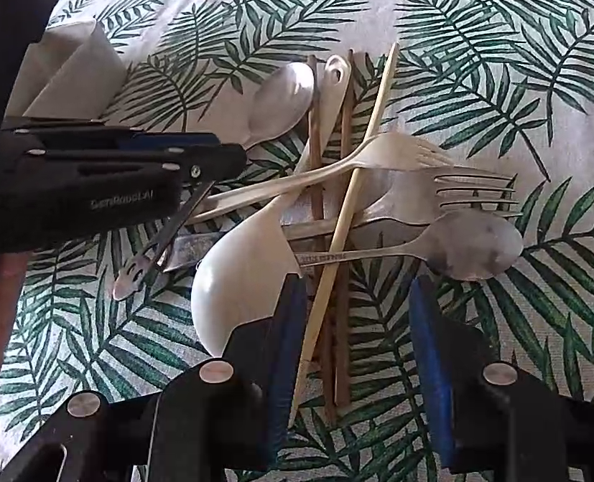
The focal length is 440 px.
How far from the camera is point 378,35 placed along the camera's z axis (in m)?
0.264

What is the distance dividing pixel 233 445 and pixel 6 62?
0.392ft

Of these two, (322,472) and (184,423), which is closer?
(184,423)

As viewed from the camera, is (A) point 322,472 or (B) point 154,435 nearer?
(B) point 154,435

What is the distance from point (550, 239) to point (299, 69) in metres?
0.174

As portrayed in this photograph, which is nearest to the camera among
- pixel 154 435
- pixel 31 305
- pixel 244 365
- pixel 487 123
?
pixel 154 435

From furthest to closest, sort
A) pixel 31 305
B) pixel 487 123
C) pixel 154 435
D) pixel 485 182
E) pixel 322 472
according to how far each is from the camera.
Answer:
pixel 31 305 → pixel 487 123 → pixel 485 182 → pixel 322 472 → pixel 154 435

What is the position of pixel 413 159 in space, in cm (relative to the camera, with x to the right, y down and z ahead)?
(4.9, -3.4, 18.0)

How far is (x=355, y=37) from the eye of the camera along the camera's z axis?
268mm

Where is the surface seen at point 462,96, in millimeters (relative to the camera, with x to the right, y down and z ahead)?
(89, -78, 219)

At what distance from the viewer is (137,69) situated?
0.326 metres

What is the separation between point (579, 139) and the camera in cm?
18.4

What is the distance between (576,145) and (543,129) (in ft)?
0.064

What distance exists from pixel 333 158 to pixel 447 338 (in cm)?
14.3

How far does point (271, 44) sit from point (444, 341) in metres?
0.258

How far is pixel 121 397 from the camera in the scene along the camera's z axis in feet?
0.620

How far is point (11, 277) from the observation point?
6.07 inches

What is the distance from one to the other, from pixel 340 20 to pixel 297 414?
0.835 feet

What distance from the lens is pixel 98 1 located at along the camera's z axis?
45.2cm

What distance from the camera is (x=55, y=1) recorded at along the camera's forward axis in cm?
10.6

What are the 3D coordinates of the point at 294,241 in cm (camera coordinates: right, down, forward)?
(-0.1, 0.0, 19.2)

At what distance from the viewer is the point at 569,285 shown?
15.5 centimetres

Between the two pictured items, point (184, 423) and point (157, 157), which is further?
point (157, 157)
